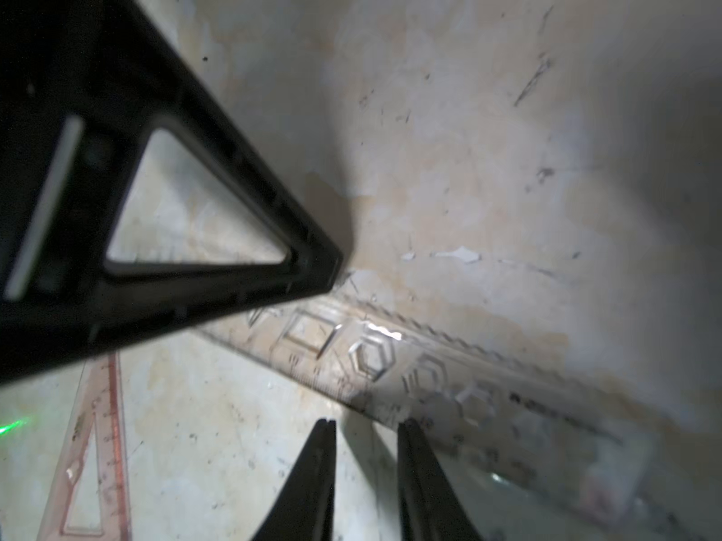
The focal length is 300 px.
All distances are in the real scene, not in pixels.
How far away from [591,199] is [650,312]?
0.101ft

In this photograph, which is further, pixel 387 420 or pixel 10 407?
pixel 10 407

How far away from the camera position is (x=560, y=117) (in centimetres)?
8.6

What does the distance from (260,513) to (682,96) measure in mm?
177

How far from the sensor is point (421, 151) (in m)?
0.098

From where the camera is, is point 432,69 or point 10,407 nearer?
point 432,69

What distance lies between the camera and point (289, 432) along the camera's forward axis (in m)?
0.110

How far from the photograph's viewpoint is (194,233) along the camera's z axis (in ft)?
0.424

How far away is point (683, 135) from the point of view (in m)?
0.077

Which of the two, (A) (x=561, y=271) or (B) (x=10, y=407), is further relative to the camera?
(B) (x=10, y=407)

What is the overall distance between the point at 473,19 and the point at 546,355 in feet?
0.321

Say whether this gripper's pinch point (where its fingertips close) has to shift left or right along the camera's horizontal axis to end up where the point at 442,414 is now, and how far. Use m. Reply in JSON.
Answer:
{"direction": "right", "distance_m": 0.024}

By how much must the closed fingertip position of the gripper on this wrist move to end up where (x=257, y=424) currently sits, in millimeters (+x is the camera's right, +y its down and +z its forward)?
(-39, 5, 18)

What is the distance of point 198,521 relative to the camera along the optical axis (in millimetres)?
121

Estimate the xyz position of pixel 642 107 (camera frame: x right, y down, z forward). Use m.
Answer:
(0.075, -0.041, 0.080)

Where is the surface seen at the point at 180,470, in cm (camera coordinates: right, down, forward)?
(-7.4, 7.6, 12.6)

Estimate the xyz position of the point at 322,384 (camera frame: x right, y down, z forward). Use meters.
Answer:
(-0.013, 0.037, 0.107)

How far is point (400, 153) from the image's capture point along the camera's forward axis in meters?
0.100

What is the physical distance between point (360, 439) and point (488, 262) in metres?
0.067

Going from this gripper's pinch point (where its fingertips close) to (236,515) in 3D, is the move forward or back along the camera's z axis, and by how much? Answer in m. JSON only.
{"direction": "forward", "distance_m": 0.020}

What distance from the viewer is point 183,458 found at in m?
0.125

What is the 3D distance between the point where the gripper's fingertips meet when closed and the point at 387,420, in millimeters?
9

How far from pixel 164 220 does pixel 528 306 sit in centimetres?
14.7

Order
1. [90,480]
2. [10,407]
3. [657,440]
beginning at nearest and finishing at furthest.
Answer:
1. [657,440]
2. [90,480]
3. [10,407]

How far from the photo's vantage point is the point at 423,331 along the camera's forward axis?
96mm

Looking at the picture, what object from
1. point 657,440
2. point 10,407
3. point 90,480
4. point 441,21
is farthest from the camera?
point 10,407

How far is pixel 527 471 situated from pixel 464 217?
0.070 meters
